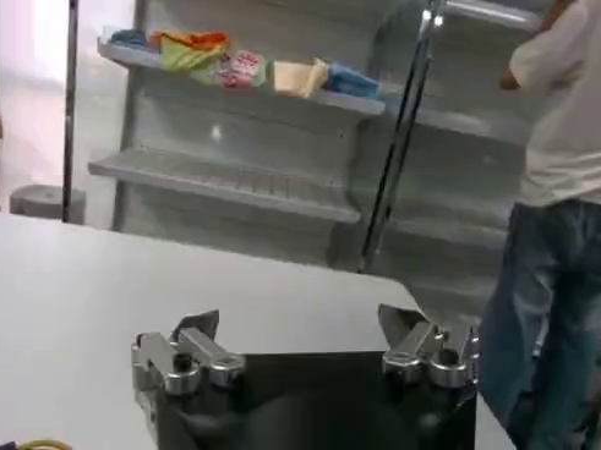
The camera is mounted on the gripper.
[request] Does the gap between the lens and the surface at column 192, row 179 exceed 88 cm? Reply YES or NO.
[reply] YES
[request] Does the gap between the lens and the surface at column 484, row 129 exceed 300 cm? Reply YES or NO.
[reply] NO
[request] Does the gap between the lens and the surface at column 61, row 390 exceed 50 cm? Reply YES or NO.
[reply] NO
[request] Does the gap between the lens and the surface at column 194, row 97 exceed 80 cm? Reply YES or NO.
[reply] YES
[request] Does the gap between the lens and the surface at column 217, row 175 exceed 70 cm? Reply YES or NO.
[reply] YES
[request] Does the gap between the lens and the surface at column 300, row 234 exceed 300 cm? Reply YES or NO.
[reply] NO
